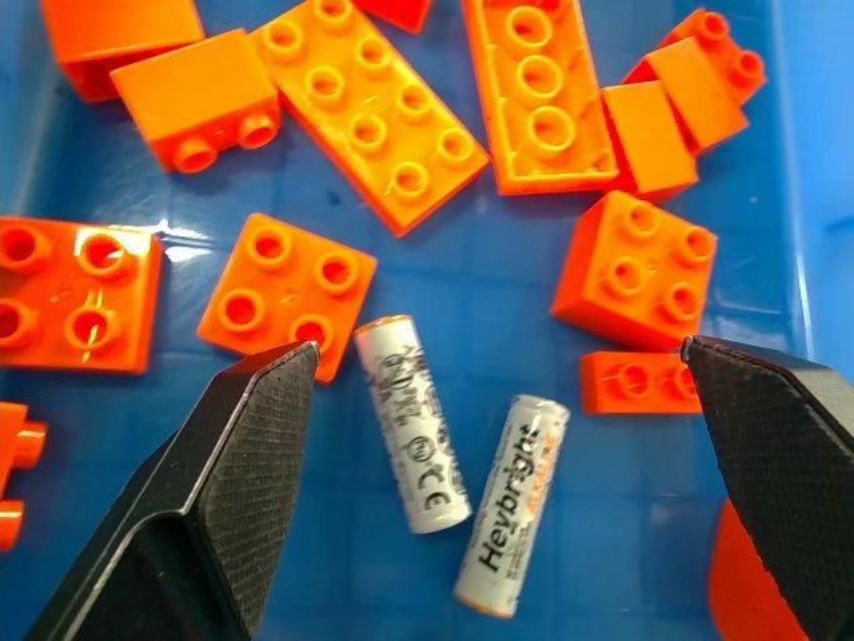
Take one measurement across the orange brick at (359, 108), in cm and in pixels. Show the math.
Physical size: about 3.0 cm
Endpoints: (319, 143), (409, 67)
Size in pixels = sqrt((409 - 319)^2 + (143 - 67)^2) = 118 px
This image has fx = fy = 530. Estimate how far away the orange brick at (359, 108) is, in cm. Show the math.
Depth = focal length * physical size / size in pixels = 530 * 3.0 / 118 = 13.5 cm
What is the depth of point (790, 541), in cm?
7.0
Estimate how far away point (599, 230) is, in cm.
12.8
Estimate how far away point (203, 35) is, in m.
0.118
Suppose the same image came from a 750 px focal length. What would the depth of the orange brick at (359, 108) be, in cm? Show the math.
Depth = focal length * physical size / size in pixels = 750 * 3.0 / 118 = 19.1 cm
